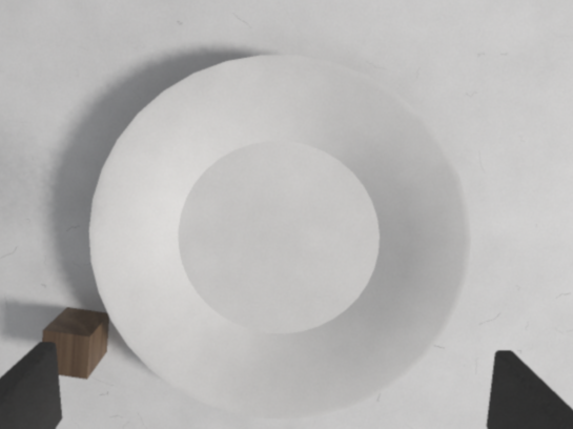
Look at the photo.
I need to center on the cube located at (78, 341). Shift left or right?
left
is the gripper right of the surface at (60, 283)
yes
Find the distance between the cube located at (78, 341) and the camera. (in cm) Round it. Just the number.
21
